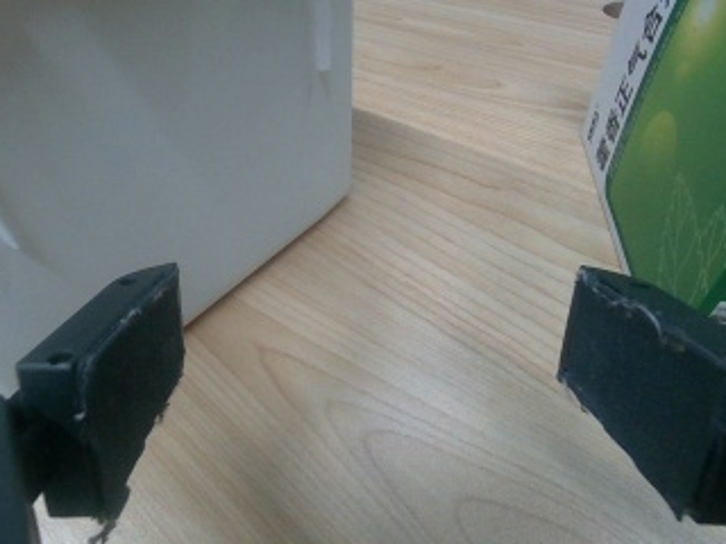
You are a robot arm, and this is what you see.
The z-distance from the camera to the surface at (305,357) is 16.2 centimetres.
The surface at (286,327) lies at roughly 17.1 centimetres from the camera.
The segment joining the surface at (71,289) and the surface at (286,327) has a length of 7.0 centimetres.
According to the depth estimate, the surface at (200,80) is 12.6 centimetres from the camera.
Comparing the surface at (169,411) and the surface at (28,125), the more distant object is the surface at (169,411).
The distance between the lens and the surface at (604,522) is 12.8 centimetres.
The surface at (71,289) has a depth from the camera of 12.5 centimetres.
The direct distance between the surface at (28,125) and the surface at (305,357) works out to 10.1 centimetres.
